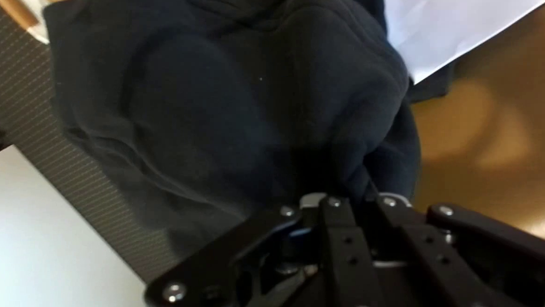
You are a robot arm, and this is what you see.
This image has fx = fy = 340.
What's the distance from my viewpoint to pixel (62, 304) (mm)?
1317 mm

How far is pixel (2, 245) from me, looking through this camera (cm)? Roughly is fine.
122 cm

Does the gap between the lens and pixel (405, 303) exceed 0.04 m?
yep

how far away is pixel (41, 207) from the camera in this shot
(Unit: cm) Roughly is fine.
138 cm

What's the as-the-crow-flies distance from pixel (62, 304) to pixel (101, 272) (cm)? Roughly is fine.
20 cm

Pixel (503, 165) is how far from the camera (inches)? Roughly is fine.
11 in

